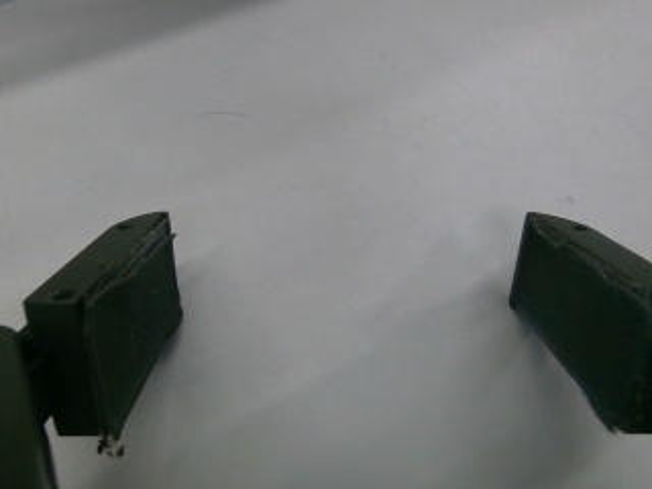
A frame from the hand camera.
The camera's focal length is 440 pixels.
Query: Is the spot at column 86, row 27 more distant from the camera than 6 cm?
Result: yes
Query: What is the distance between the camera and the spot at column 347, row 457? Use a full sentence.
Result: The camera is separated from the spot at column 347, row 457 by 9.0 cm.
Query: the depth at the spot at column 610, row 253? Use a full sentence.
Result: The estimated depth of the spot at column 610, row 253 from the camera is 7.2 cm.
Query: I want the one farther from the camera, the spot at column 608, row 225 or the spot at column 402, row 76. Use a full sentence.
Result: Of the spot at column 608, row 225 and the spot at column 402, row 76, the camera is farther from the spot at column 402, row 76.
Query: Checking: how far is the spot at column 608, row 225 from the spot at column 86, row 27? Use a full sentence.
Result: Between the spot at column 608, row 225 and the spot at column 86, row 27, the distance is 16.7 cm.
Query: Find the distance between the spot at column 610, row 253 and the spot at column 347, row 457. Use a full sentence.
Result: Between the spot at column 610, row 253 and the spot at column 347, row 457, the distance is 6.2 cm.
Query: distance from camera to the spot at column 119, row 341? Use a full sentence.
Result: The range from the camera to the spot at column 119, row 341 is 6.6 cm.
